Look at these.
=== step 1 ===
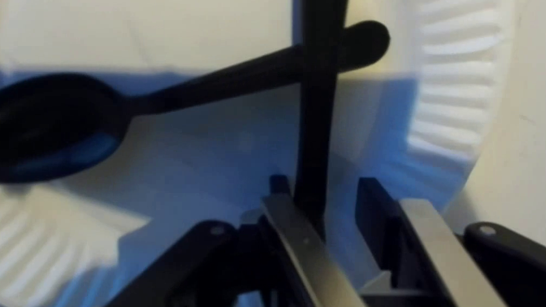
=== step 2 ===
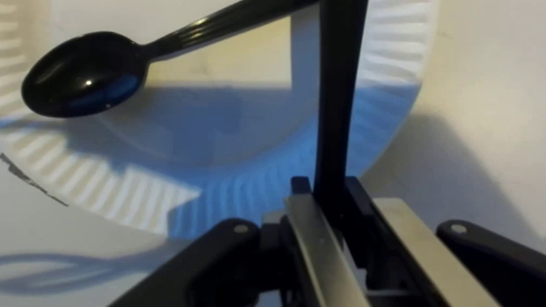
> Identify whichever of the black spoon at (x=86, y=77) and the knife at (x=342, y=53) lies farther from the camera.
the black spoon
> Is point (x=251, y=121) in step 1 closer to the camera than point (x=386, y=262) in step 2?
no
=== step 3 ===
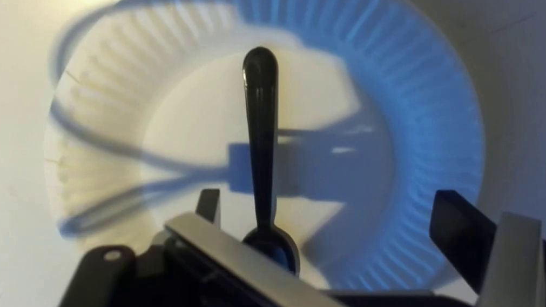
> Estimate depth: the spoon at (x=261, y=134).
8.0 in
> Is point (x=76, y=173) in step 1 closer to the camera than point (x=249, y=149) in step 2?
yes
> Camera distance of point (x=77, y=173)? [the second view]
8.0 in
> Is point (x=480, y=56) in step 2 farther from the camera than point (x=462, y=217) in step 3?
yes
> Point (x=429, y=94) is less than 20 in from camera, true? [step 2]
yes
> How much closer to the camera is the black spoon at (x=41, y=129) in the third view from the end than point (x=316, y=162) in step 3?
3.5 in
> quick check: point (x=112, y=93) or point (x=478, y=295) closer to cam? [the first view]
point (x=478, y=295)
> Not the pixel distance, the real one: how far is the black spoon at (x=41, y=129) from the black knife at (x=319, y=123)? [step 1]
3.8 in
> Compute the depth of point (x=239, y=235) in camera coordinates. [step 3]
9.2 in
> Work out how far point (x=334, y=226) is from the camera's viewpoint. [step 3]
9.3 in
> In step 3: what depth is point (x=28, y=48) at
7.3 in
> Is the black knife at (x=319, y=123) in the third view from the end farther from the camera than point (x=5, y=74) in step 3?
no
